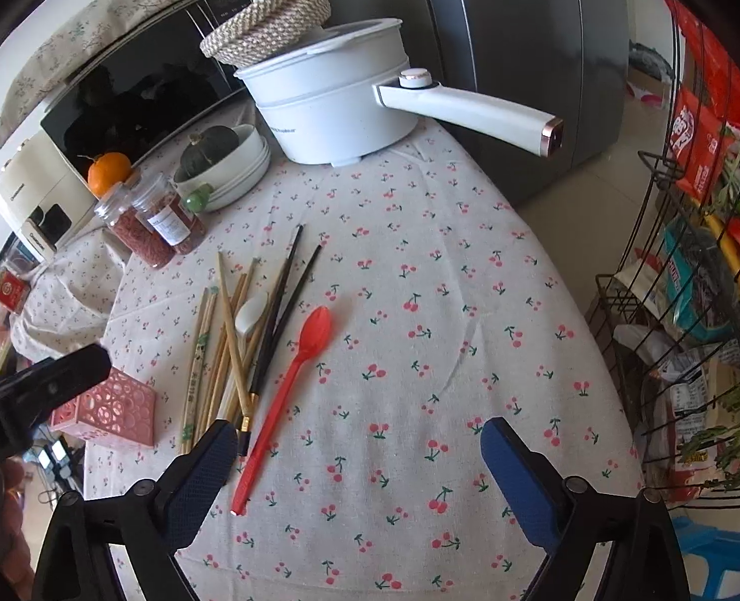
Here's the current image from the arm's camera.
more distant of the point at 312,136 / the red spoon near 314,335:
the point at 312,136
lens-to-holder near 108,408 distance:
19.4 centimetres
camera-to-point at 434,244 distance:
28.2 centimetres
the point at 422,250 distance to camera:
28.1 centimetres
farther item, the point at 532,485 vs the point at 527,139:
the point at 527,139
the point at 410,123 vs the point at 427,570 nearer:
the point at 427,570
line length the holder near 108,408 to the red spoon near 314,335:
21.2 centimetres
